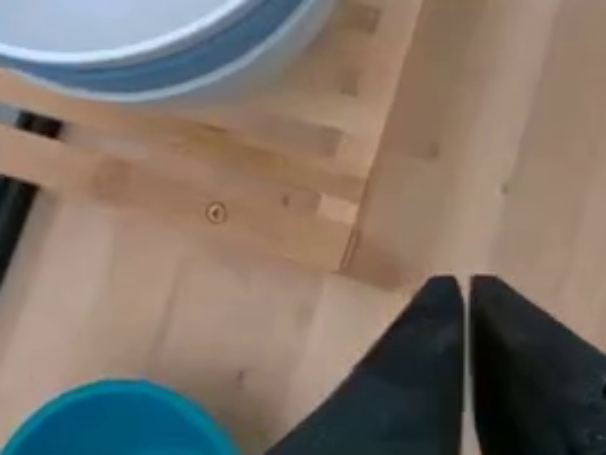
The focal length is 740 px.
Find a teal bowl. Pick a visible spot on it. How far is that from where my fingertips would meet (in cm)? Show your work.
Where the fingertips would meet: at (476, 302), depth: about 11.0 cm
Teal bowl: at (116, 426), depth: about 41.1 cm
Ahead = object depth - fingertip depth = 41.1 - 11.0 = 30.1 cm
Right of the fingertips: about -17.5 cm
Down from the fingertips: about 12.3 cm
Total distance = sqrt(ahead^2 + right^2 + down^2) = sqrt(30.1^2 + (-17.5)^2 + 12.3^2) = 36.9 cm
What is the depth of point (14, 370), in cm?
46.7
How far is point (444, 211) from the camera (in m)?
0.454
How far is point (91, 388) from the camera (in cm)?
39.5
